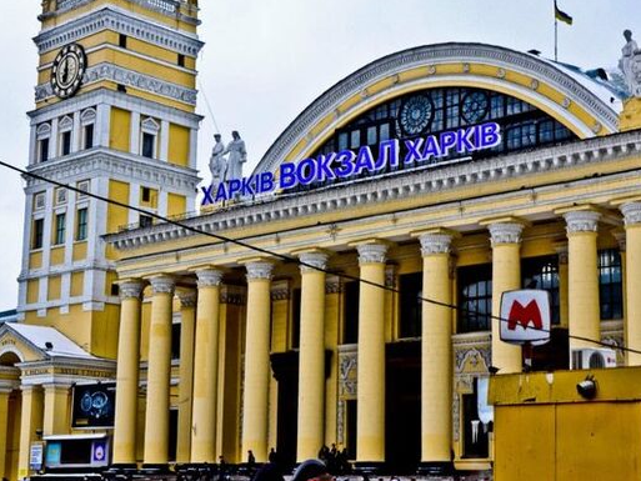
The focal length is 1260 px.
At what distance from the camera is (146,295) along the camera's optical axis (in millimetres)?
56278

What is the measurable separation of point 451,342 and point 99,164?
23.8 m

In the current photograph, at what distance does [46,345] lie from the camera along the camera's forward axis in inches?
2229

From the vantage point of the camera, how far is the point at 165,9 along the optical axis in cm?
6346

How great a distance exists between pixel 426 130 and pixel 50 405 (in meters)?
21.9

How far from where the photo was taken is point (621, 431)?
50.0 ft

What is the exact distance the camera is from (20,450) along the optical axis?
56.1 metres

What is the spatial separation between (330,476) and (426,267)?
1290 inches

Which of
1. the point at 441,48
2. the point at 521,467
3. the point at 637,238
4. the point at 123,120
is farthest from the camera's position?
the point at 123,120

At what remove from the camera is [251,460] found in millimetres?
44047

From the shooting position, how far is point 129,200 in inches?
2371

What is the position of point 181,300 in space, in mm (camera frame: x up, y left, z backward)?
(-2500, 5781, -52569)

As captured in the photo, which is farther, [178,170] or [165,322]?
[178,170]

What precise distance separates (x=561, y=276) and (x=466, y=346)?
4.32 m

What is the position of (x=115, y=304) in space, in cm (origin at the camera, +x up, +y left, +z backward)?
(-301, 968, -5958)

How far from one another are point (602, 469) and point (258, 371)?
1208 inches

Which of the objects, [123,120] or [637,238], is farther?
[123,120]

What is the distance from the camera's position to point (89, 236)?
5946 cm

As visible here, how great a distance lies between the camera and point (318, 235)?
44.0 m

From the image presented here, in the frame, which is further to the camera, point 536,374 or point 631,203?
point 631,203

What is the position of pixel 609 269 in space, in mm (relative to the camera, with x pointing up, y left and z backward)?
(-916, -9196, -40034)

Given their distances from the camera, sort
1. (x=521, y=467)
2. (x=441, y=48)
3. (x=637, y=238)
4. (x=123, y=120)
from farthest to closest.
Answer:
(x=123, y=120) > (x=441, y=48) > (x=637, y=238) > (x=521, y=467)

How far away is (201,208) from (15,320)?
1844 centimetres
